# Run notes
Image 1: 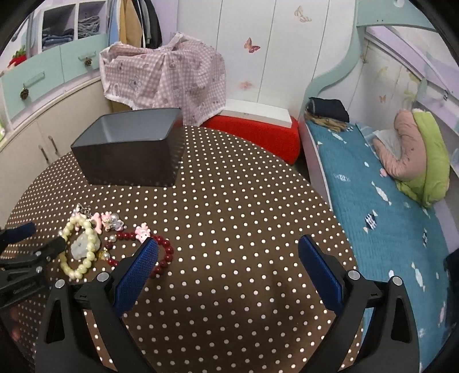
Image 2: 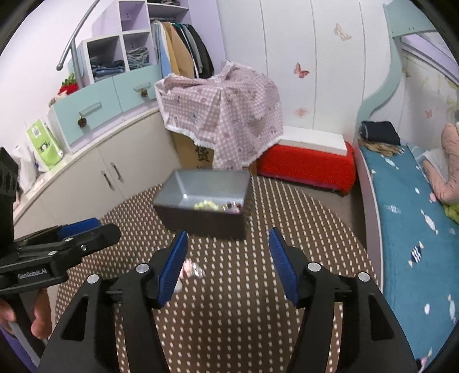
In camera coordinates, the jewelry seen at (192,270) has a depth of 23 centimeters.
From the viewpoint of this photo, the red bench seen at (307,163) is 119 centimeters away.
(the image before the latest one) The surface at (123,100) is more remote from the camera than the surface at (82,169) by 56 centimeters.
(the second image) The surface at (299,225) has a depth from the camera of 27 centimeters.
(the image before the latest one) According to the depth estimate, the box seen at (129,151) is 17 centimeters from the camera.
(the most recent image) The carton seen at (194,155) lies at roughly 113 centimeters from the camera.
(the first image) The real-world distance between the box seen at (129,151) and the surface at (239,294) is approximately 18 centimeters.
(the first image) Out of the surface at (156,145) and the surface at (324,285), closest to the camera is the surface at (324,285).
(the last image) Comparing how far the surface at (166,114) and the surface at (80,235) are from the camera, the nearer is the surface at (80,235).
